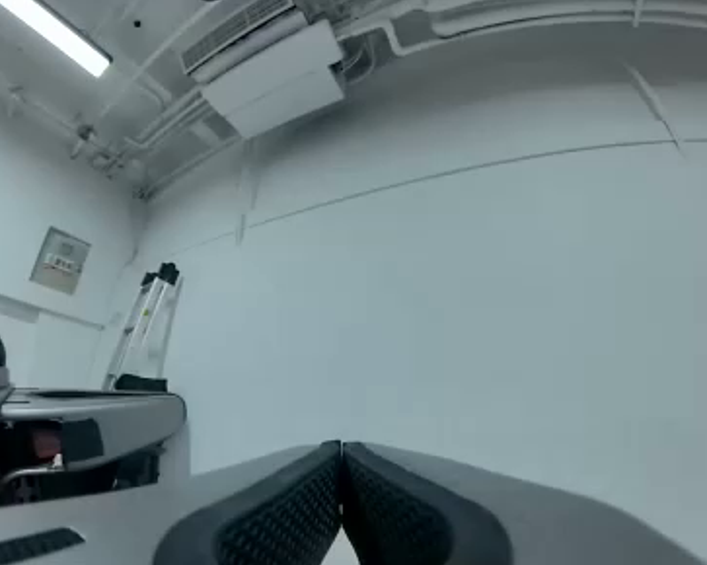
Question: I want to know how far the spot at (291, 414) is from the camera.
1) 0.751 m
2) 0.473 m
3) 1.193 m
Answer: 3

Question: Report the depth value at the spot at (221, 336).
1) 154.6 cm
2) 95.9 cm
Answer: 1

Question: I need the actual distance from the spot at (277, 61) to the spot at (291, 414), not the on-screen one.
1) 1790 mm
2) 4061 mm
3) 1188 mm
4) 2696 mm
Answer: 1

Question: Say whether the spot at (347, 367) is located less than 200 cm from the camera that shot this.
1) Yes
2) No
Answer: 1

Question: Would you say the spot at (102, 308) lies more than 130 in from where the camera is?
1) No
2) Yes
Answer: 1

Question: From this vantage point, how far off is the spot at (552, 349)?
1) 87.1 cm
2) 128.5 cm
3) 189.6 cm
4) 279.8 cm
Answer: 1

